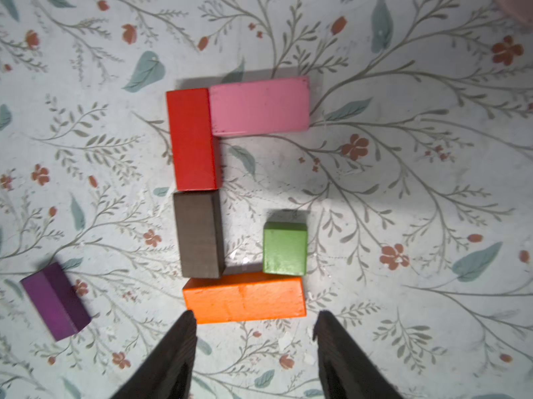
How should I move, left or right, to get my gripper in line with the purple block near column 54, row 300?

Left

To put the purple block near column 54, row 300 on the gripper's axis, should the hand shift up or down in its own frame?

Down

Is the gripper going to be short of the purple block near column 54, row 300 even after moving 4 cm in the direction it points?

Yes

